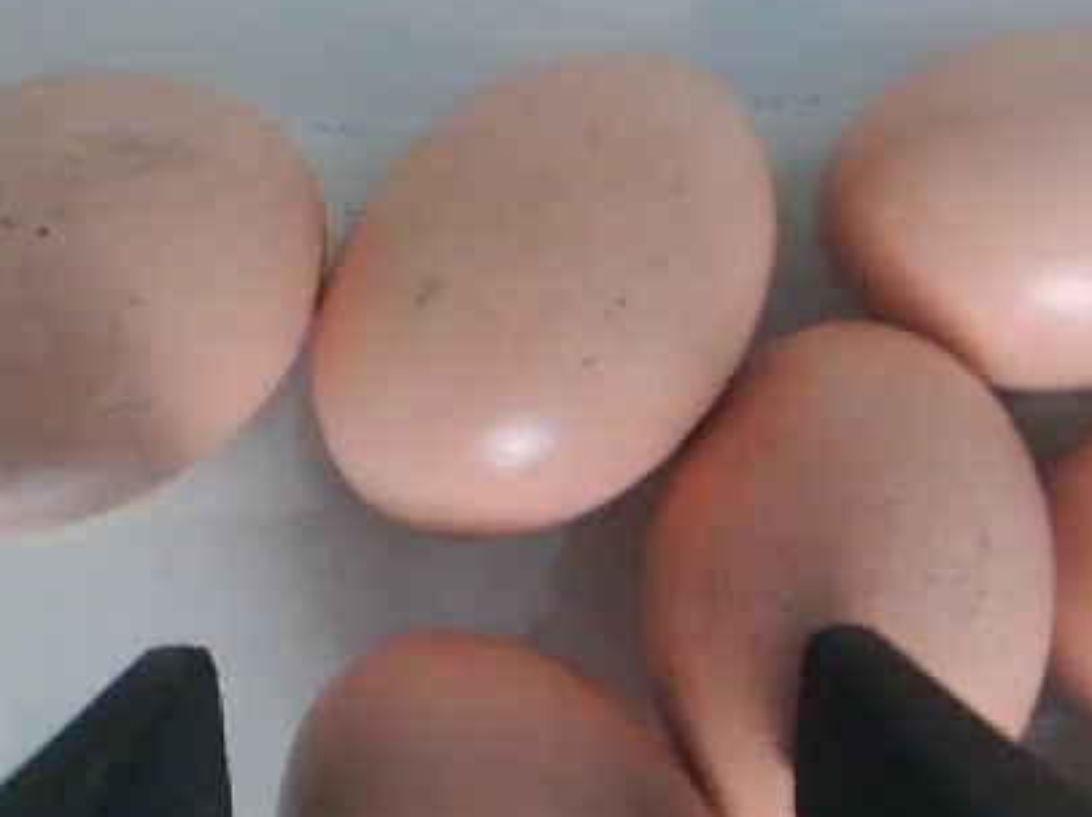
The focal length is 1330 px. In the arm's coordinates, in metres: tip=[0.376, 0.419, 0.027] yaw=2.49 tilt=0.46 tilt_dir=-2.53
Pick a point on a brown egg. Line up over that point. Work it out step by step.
Brown egg: at (49, 295)
Where the gripper would land: (509, 738)
Error right in the picture ≈ -0.042 m
Error up in the picture ≈ 0.038 m
Picture right, in the arm's axes = (cos(yaw), sin(yaw)) = (cos(2.49), sin(2.49)) = (-0.795, 0.606)
Picture up, in the arm's axes = (-sin(yaw), cos(yaw)) = (-0.606, -0.795)
Move = error right × picture right + error up × picture up = -0.042 × (-0.795, 0.606) + 0.038 × (-0.606, -0.795) = (0.010, -0.056) m
Target = tip + move = (0.376, 0.419) + (0.010, -0.056) = (0.386, 0.363) m
Distance to move = √(0.010² + (-0.056)²) = 0.057 m
Lined up before moving (within 0.02 m)? 0.057 ≥ 0.02, so no
